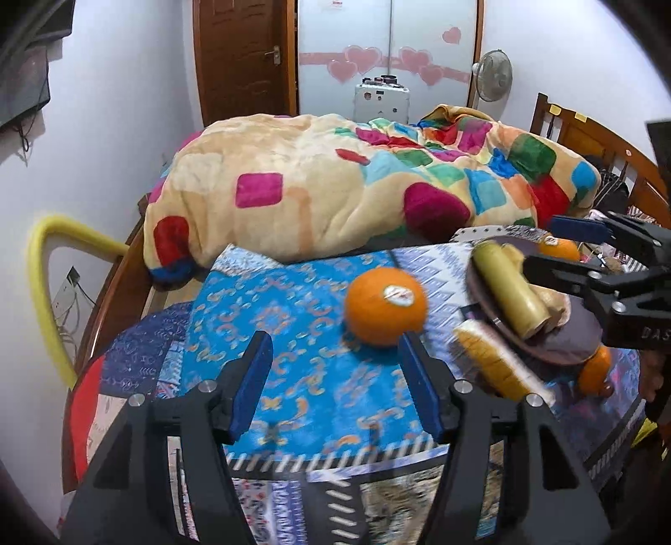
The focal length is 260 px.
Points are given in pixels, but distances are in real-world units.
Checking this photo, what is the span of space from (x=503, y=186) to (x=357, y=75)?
5.265ft

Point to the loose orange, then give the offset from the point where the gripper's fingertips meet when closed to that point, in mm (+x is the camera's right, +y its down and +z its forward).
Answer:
(385,307), offset (34, -9, 43)

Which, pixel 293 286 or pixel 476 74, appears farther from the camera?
pixel 476 74

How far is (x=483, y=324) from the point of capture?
183 mm

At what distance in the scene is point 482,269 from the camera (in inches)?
8.89

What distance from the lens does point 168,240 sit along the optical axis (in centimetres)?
45.3

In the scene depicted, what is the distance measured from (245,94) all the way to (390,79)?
1.40 m

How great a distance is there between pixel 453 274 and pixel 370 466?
0.21m

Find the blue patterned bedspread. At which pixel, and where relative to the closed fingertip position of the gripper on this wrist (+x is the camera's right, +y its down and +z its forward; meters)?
[294, 336], offset (-0.036, 0.021, 0.082)

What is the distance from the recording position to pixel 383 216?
1.400ft

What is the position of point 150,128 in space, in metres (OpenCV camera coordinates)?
(-1.288, -0.975, 1.230)

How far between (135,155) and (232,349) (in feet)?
5.43

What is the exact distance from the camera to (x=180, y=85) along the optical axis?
1542 millimetres

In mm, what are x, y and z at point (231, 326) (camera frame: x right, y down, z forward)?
(-96, 52, 218)

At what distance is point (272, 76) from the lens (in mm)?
1839

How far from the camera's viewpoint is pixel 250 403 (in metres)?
0.08

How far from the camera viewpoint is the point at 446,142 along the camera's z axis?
0.88m

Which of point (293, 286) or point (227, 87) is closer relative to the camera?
point (293, 286)

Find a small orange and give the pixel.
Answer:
(596, 371)

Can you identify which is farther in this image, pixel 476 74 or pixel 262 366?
pixel 476 74
